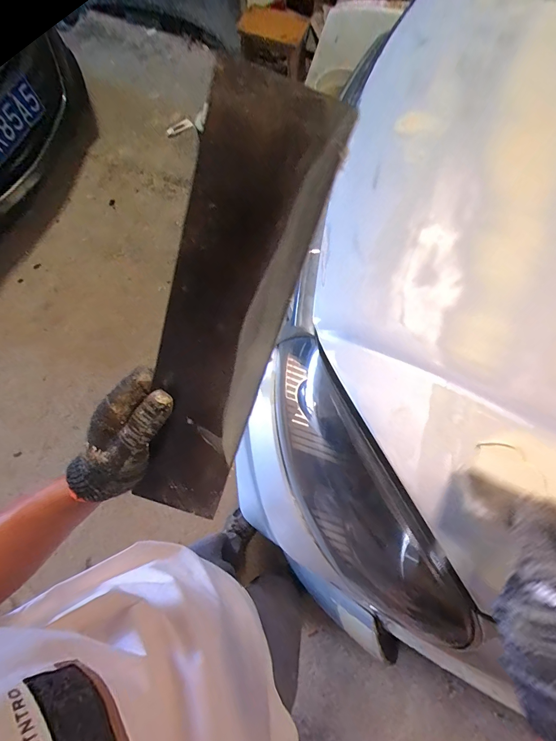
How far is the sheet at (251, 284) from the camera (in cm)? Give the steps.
Endpoints: (289, 80), (150, 501)
Real size ≈ 35.0 cm
Apparent size = √((289 − 150)² + (501 − 80)²) = 443 px
Focal length ≈ 330 px
Distance = focal length × real size / apparent size = 330 × 35.0 / 443 = 26.1 cm
